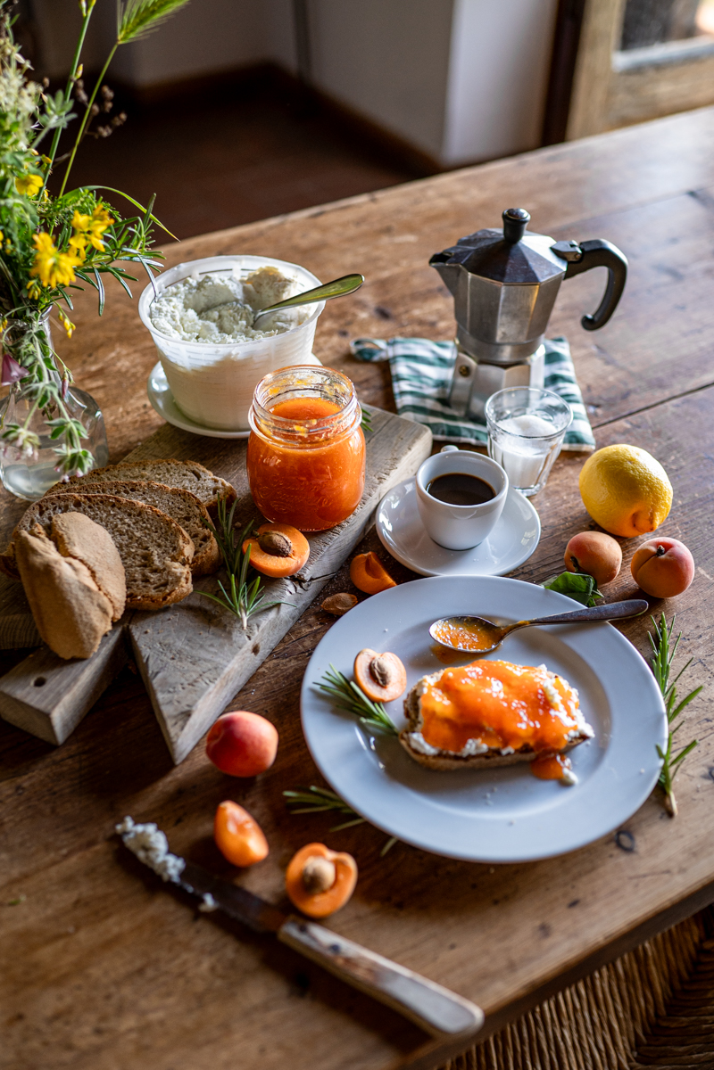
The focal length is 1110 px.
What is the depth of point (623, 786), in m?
0.678
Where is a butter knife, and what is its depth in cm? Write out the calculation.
Location: (330, 953)
Edge pixels: (118, 828), (477, 1027)
Size in the image = √((477 − 118)² + (1027 − 828)²) = 410 px
True size ≈ 22.6 cm
Depth = focal length × true size ÷ size in the image = 1110 × 22.6 ÷ 410 = 61.2 cm
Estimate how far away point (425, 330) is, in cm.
108.8
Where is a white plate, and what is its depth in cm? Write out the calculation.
Location: (503, 791)
Edge pixels: (301, 697), (658, 759)
Size in the image = √((658 − 301)² + (759 − 697)²) = 362 px
True size ≈ 22.7 cm
Depth = focal length × true size ÷ size in the image = 1110 × 22.7 ÷ 362 = 69.6 cm
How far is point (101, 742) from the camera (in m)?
0.729
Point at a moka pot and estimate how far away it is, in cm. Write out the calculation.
Location: (513, 301)
Edge pixels: (451, 405), (558, 242)
Size in the image = √((558 − 451)² + (405 − 242)²) = 195 px
True size ≈ 16.2 cm
Depth = focal length × true size ÷ size in the image = 1110 × 16.2 ÷ 195 = 92.2 cm
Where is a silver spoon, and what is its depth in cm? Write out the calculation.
Location: (500, 632)
Edge pixels: (431, 637), (648, 606)
Size in the image = √((648 − 431)² + (637 − 606)²) = 219 px
True size ≈ 15.0 cm
Depth = focal length × true size ÷ size in the image = 1110 × 15.0 ÷ 219 = 76.0 cm
